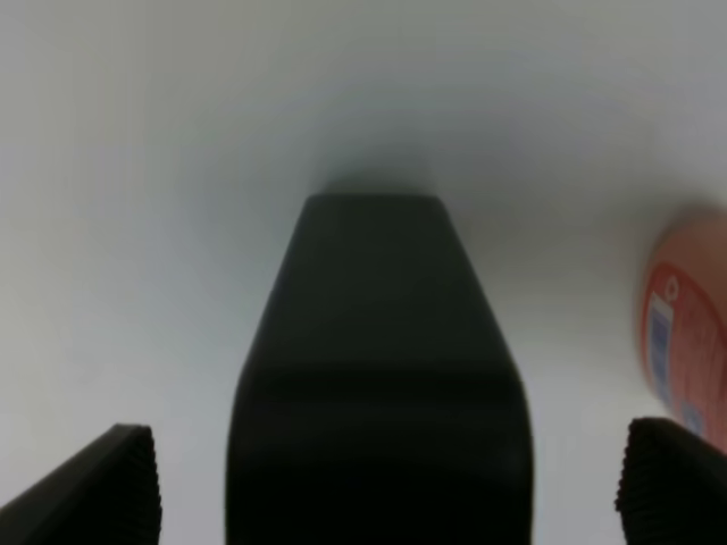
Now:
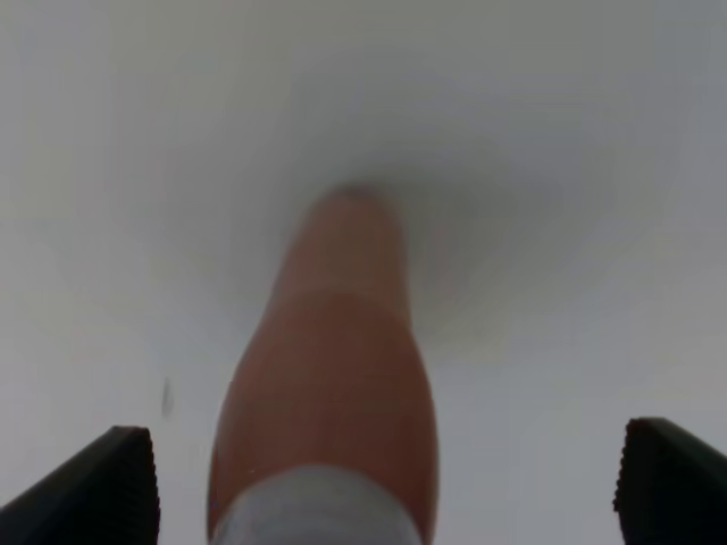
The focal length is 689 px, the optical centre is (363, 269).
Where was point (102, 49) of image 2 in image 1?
[421, 120]
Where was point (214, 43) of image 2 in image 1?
[532, 89]
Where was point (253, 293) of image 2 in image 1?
[588, 323]
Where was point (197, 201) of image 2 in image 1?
[524, 246]
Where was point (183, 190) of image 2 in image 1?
[510, 238]
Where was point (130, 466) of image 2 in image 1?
on the gripper
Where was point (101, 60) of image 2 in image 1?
[421, 131]
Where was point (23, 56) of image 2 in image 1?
[344, 144]
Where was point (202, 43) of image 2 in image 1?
[521, 91]
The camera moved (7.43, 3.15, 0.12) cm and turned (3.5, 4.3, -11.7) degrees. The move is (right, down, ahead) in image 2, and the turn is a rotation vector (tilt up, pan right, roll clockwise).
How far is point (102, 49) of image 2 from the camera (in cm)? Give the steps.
Same point in image 1: (421, 120)
Lens distortion: small
Without the rotation = (421, 120) rotated by (-3.5, -4.3, 11.7) degrees = (393, 173)
Disparity in x = 393 − 102 = 291 px
Pixels from centre = 393 − 363 = 30 px
Depth = (focal length × move right − pixels from centre × move ahead) ÷ disparity = (689 × 7.43 − 30 × 0.12) ÷ 291 = (5119.27 − 3.6) ÷ 291 = 5115.67 ÷ 291 = 17.6 cm
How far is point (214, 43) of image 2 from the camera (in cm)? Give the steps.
Same point in image 1: (532, 89)
Lens distortion: small
Without the rotation = (532, 89) rotated by (-3.5, -4.3, 11.7) degrees = (504, 167)
Disparity in x = 504 − 214 = 290 px
Pixels from centre = 504 − 363 = 141 px
Depth = (focal length × move right − pixels from centre × move ahead) ÷ disparity = (689 × 7.43 − 141 × 0.12) ÷ 290 = (5119.27 − 16.92) ÷ 290 = 5102.35 ÷ 290 = 17.6 cm
